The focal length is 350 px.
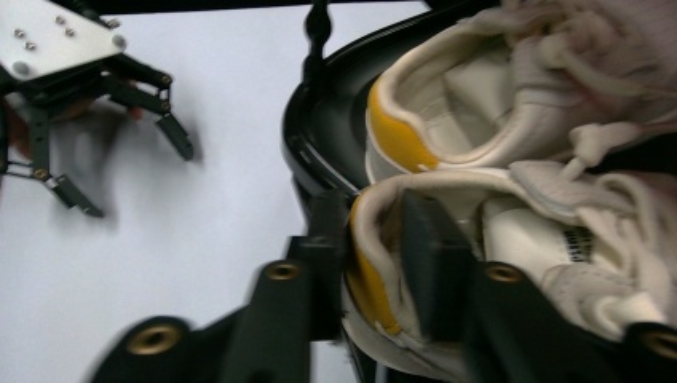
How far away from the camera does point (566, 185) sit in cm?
9.8

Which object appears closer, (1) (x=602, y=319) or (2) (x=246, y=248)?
(1) (x=602, y=319)

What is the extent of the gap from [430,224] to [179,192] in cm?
26.5

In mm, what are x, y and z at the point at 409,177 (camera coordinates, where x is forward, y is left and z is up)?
(111, -23, 4)

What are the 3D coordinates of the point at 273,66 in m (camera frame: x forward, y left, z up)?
(0.396, 0.073, 0.143)

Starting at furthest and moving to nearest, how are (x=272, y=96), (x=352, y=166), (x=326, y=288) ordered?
(x=272, y=96)
(x=352, y=166)
(x=326, y=288)

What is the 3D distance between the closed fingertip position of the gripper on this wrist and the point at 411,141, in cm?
3.0

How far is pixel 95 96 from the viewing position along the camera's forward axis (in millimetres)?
259

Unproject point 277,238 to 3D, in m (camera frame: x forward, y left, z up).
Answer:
(0.279, 0.049, -0.038)

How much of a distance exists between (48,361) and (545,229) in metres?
0.286

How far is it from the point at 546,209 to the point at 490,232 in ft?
0.084

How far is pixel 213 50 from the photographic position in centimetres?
39.8

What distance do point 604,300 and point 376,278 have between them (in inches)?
2.12

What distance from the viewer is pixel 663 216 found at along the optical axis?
0.093 meters

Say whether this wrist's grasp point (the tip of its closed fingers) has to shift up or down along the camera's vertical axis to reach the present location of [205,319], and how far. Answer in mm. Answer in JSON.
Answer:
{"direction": "down", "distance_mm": 83}

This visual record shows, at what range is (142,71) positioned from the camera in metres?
0.274

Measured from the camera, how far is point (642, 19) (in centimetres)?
13.7

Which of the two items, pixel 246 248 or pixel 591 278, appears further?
pixel 246 248

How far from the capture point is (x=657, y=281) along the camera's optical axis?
0.083 meters

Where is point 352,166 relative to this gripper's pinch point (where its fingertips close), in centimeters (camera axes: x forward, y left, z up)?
(8.5, 0.1, 2.0)

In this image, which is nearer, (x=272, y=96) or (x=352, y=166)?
(x=352, y=166)

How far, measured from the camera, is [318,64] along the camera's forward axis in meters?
0.218

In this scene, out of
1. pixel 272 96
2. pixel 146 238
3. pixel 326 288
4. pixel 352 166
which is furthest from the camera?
pixel 272 96

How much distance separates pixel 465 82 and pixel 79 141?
327 millimetres

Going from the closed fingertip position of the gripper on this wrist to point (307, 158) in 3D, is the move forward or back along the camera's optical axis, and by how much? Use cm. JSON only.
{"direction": "forward", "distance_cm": 8.5}

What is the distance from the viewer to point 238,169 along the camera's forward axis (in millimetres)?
312
